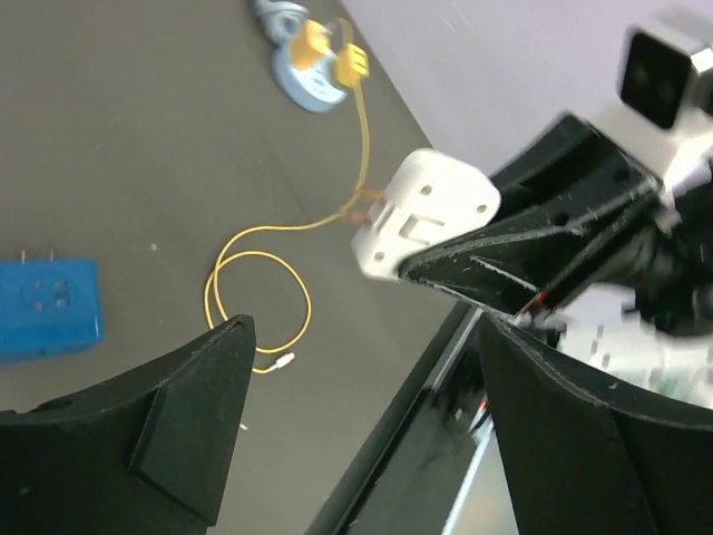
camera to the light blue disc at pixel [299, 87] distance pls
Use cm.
About 55.7 cm from the camera.
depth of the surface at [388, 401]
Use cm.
Maybe 53.1 cm.
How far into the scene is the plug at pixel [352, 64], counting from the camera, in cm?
Somewhere near 56.5 cm.
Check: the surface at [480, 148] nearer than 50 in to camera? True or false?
true
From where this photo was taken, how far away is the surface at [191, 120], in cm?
I'd say 46.2 cm.
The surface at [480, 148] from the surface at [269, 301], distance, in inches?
approx 20.1 in
